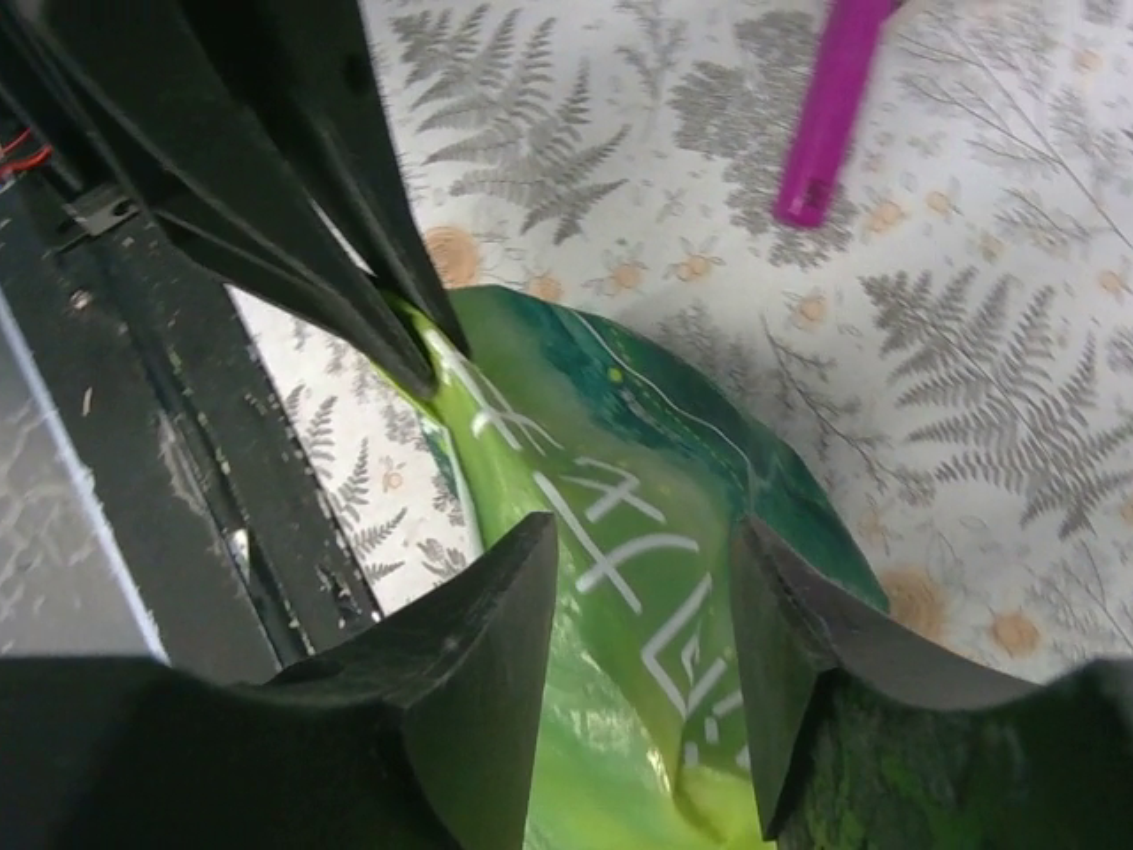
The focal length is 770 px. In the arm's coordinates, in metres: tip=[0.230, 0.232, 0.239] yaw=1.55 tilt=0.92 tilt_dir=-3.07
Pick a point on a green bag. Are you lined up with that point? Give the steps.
Green bag: at (585, 429)
Spot straight below the gripper: (674, 509)
Error right in the picture ≈ -0.027 m
Error up in the picture ≈ 0.023 m
Picture right, in the arm's axes = (cos(yaw), sin(yaw)) = (cos(1.55), sin(1.55)) = (0.021, 1.000)
Picture up, in the arm's axes = (-sin(yaw), cos(yaw)) = (-1.000, 0.021)
Move = error right × picture right + error up × picture up = -0.027 × (0.021, 1.000) + 0.023 × (-1.000, 0.021) = (-0.024, -0.027) m
Goal = tip + move = (0.230, 0.232) + (-0.024, -0.027) = (0.206, 0.205) m
Length of the move = √((-0.024)² + (-0.027)²) = 0.036 m
Lined up (within 0.02 m)? 0.036 ≥ 0.02, so no
